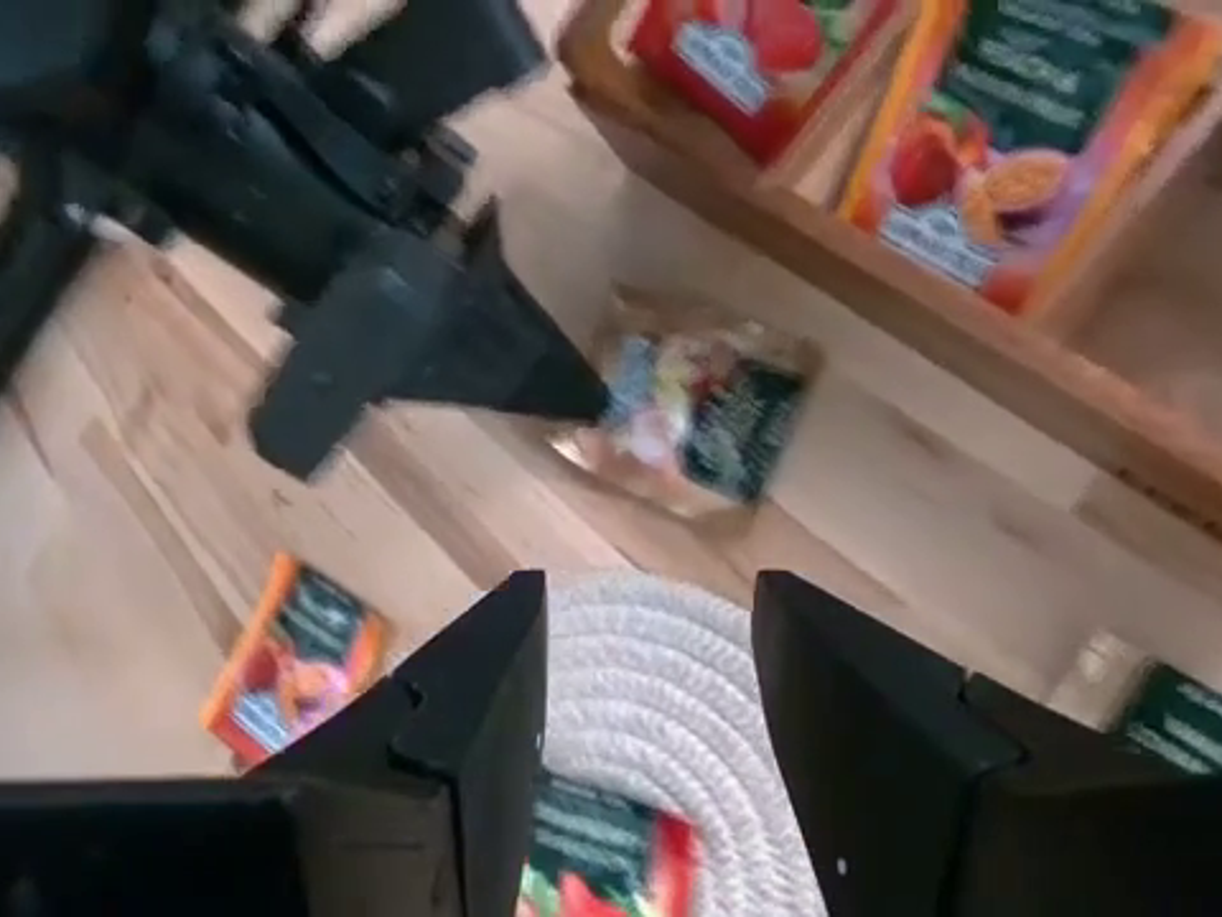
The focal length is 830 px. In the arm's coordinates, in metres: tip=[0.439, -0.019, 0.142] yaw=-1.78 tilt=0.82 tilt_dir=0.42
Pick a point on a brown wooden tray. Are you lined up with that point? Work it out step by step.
Brown wooden tray: pixel (1195, 368)
Where the gripper would land if lowered vertically: (902, 647)
Error right in the image ≈ 0.077 m
Error up in the image ≈ 0.066 m
Image right, in the arm's axes = (cos(yaw), sin(yaw)) = (cos(-1.78), sin(-1.78)) = (-0.208, -0.978)
Image up, in the arm's axes = (-sin(yaw), cos(yaw)) = (0.978, -0.208)
Move = error right × image right + error up × image up = 0.077 × (-0.208, -0.978) + 0.066 × (0.978, -0.208) = (0.049, -0.089) m
Goal = tip + move = (0.439, -0.019) + (0.049, -0.089) = (0.488, -0.108) m
Length of the move = √(0.049² + (-0.089)²) = 0.102 m
Lined up (within 0.02 m)? 0.102 ≥ 0.02, so no
